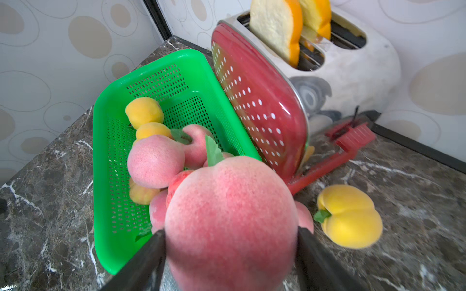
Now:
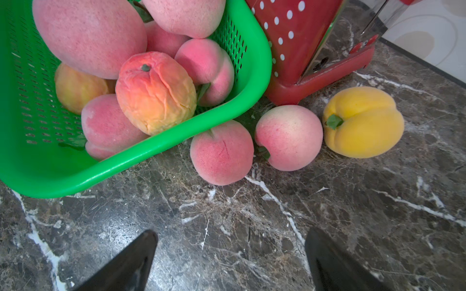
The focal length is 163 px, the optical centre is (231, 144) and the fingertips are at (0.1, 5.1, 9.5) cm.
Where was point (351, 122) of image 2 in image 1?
[335, 218]
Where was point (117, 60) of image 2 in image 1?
[166, 176]
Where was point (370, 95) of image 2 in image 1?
[347, 198]
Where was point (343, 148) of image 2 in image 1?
[333, 238]
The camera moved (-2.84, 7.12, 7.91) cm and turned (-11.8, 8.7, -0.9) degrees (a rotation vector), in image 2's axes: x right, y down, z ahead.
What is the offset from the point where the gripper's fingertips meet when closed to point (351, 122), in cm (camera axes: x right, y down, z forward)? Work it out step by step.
In image 1: (335, 218)
Lens distortion: small, but non-square pixels can throw off triangulation
Estimated depth ≈ 18.3 cm
Right of the camera ≈ 13.4 cm
Down from the camera ≈ -2.3 cm
From the fingertips = (right, down, depth) - fingertips = (13.4, -2.3, 18.3) - (0.1, 5.1, 9.5) = (13.3, -7.4, 8.8) cm
Between the fingers? no
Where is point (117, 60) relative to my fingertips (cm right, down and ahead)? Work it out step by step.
In image 1: (166, 176)
Lens distortion: small, but non-square pixels can throw off triangulation
Estimated depth ≈ 14.5 cm
Right of the camera ≈ -10.2 cm
Down from the camera ≈ -7.0 cm
From the fingertips = (right, down, depth) - fingertips = (-10.2, -7.0, 14.5) - (0.1, 5.1, 9.5) = (-10.3, -12.1, 5.0) cm
Between the fingers? no
